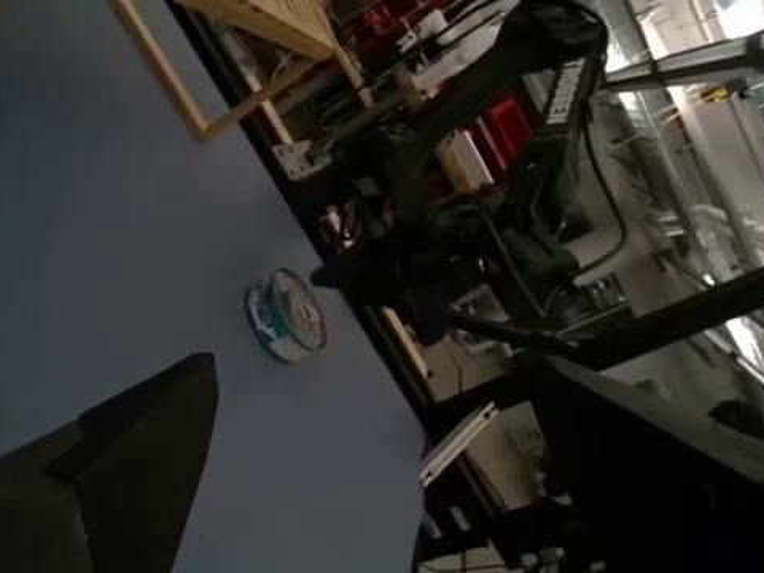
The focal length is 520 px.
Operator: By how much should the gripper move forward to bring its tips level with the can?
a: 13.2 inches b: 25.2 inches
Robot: a
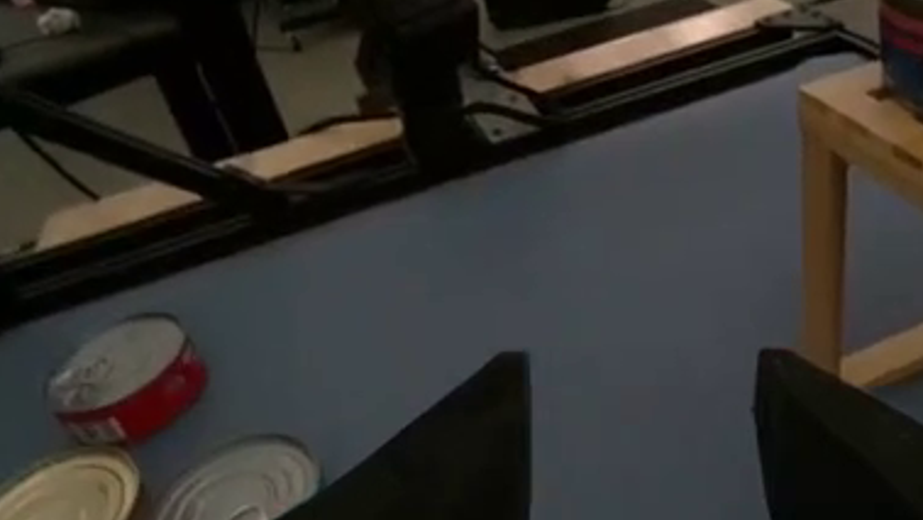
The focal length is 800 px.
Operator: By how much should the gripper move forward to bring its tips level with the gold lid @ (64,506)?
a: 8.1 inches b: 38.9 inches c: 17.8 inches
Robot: a
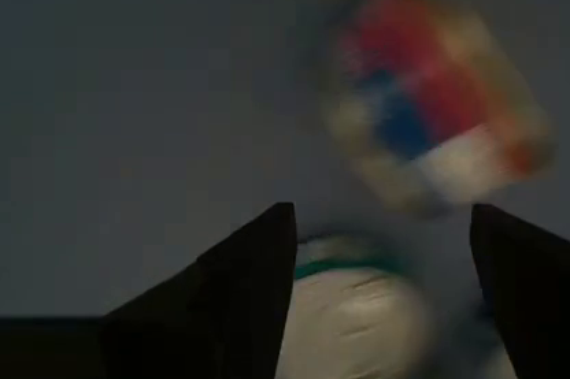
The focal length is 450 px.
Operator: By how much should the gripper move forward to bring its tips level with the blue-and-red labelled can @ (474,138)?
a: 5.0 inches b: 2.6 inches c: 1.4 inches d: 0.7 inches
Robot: c
